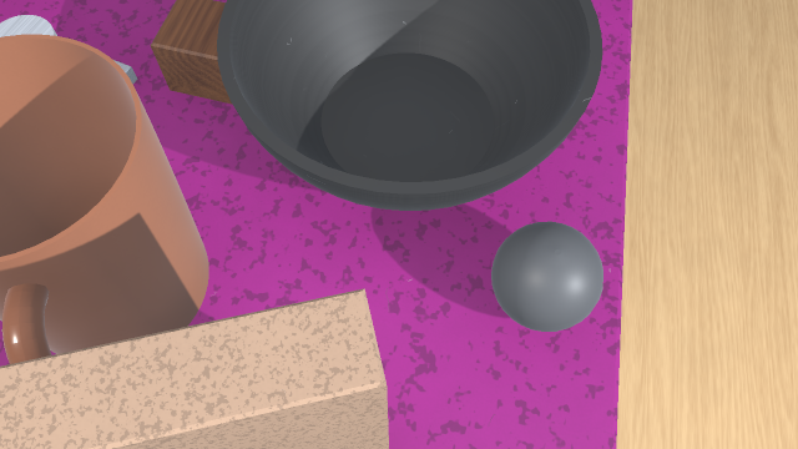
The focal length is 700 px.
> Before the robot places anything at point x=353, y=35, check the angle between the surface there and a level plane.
53 degrees.
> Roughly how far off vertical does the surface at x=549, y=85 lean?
29 degrees.
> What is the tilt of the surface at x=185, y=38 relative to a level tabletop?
0 degrees.
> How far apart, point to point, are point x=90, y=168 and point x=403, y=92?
135 mm.
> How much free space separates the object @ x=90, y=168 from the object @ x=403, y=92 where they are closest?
28 mm.
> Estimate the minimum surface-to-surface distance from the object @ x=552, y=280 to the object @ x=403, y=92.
16 mm.
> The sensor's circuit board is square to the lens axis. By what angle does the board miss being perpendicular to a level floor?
62 degrees.
